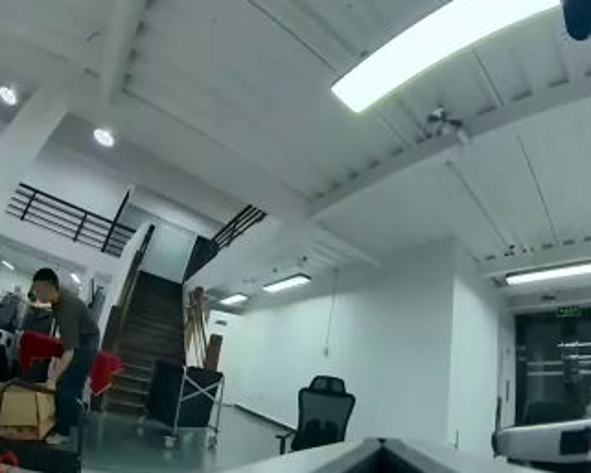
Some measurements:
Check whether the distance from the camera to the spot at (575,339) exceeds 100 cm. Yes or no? Yes.
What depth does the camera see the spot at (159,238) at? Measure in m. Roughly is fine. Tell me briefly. The spot at (159,238) is at a depth of 8.28 m.
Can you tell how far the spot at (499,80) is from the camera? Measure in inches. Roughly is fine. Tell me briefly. From the lens, the spot at (499,80) is about 52 in away.
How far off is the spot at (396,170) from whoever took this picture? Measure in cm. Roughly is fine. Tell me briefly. Looking through the camera, the spot at (396,170) is about 200 cm away.
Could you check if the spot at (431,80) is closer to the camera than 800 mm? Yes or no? No.
